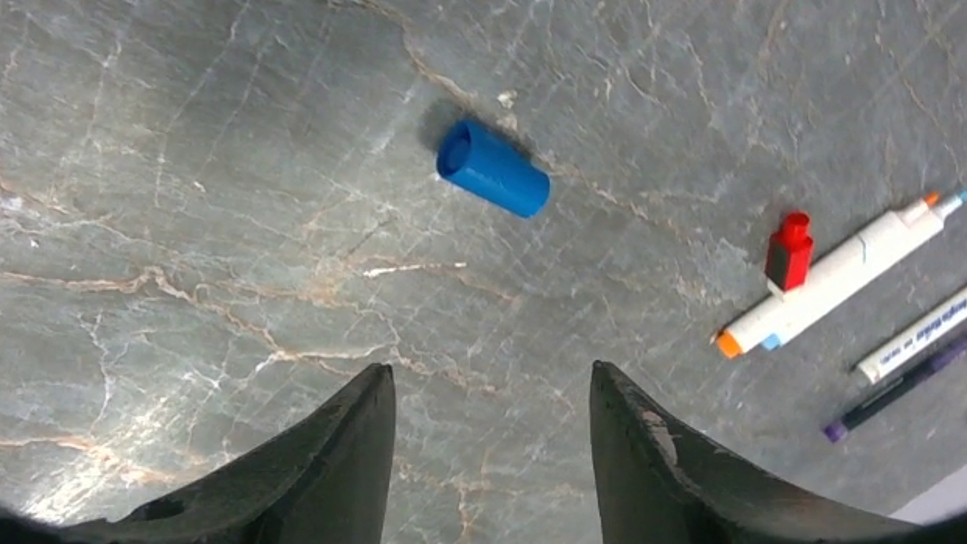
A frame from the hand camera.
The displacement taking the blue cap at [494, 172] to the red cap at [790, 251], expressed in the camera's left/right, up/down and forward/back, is 0.11 m right, 0.02 m down and 0.08 m forward.
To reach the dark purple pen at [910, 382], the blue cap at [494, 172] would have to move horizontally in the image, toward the right.
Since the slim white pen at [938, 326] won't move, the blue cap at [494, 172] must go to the right in the image to meet it.
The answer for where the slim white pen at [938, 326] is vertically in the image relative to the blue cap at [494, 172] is down.
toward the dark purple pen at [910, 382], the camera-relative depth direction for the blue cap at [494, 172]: farther
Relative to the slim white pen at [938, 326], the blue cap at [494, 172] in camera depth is closer.
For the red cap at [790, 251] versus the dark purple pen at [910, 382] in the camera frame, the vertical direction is up.
